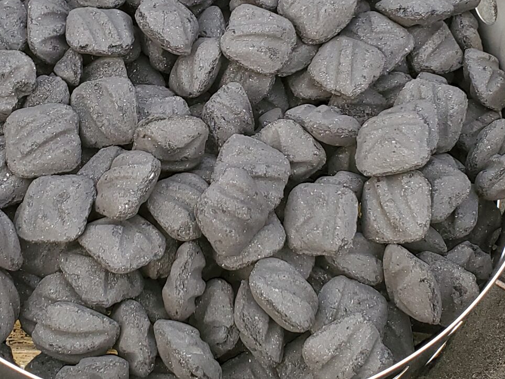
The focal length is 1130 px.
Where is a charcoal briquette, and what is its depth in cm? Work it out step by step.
Location: (122, 244)
Endpoints: (79, 242), (167, 245)
Apparent size = sqrt((167 - 79)^2 + (245 - 242)^2) = 88 px
Real size ≈ 5.0 cm
Distance from the camera = focal length * real size / apparent size = 1130 * 5.0 / 88 = 64.2 cm
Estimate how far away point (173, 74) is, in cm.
72.6
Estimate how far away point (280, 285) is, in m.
0.643
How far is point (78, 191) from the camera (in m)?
0.662
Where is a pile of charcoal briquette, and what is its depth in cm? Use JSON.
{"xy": [195, 132], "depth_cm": 67.5}
